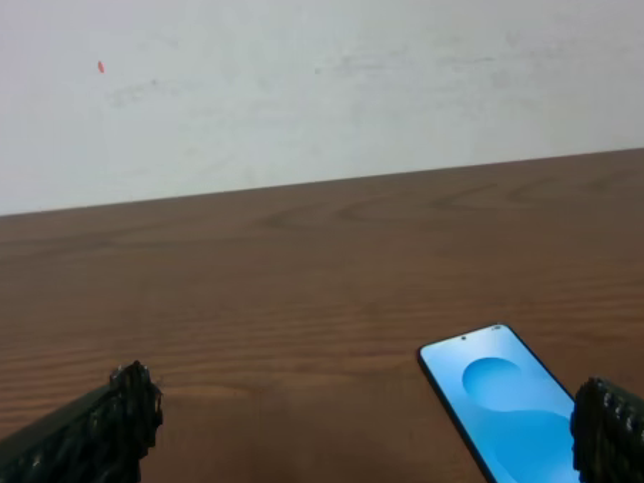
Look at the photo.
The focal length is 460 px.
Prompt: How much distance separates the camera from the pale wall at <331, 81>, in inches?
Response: Roughly 22.2 in.

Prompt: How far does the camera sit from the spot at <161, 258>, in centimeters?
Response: Roughly 49.1 cm.

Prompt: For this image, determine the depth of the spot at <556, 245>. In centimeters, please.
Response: Roughly 43.7 cm.

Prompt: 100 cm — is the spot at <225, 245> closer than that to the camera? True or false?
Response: True.

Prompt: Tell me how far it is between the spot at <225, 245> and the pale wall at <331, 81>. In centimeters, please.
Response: Roughly 23.6 cm.

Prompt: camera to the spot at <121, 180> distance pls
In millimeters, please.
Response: Roughly 607 mm.

